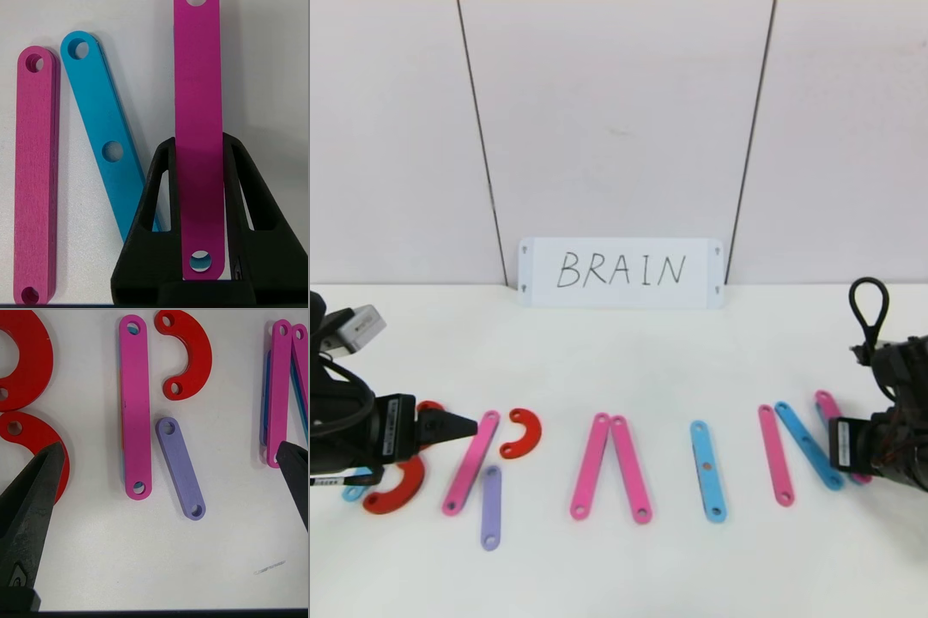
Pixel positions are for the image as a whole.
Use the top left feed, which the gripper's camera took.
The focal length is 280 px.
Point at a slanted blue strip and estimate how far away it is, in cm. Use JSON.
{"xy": [101, 124], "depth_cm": 13.1}
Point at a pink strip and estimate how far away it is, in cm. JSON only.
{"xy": [34, 171], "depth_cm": 13.4}
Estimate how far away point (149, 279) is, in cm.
7.2
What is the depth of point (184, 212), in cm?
12.1
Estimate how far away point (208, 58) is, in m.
0.115
